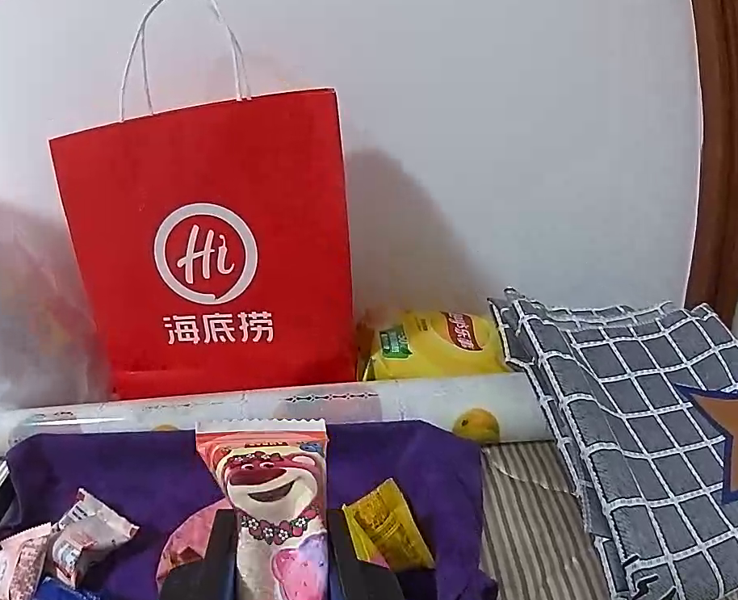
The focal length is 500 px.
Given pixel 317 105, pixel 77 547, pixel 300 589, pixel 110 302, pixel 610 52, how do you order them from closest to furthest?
pixel 300 589 → pixel 77 547 → pixel 317 105 → pixel 110 302 → pixel 610 52

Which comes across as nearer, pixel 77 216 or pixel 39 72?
pixel 77 216

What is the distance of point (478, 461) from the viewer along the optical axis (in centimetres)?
34.5

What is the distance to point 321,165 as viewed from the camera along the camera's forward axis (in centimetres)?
34.5

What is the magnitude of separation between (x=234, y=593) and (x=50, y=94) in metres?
0.532

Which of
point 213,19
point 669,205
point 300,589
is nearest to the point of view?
point 300,589

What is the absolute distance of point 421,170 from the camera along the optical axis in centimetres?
49.5

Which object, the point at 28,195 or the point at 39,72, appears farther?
the point at 28,195

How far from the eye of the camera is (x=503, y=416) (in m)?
0.379

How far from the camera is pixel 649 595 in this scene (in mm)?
219

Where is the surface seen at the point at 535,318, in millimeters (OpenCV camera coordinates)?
(138, 11, 395)

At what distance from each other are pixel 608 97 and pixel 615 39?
72 millimetres

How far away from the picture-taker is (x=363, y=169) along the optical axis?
0.490m

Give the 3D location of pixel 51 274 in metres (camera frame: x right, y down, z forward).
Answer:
(-0.305, -0.038, 0.414)

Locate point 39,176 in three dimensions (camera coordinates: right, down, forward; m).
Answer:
(-0.345, -0.153, 0.444)

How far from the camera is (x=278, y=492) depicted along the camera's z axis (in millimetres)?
104

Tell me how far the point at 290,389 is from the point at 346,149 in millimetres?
246

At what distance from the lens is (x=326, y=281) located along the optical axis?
1.253 ft

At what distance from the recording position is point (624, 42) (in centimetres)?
45.3

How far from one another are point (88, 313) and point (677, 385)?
0.570 metres

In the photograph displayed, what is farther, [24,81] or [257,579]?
[24,81]

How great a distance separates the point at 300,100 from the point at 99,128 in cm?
15.2

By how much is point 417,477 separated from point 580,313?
0.249m
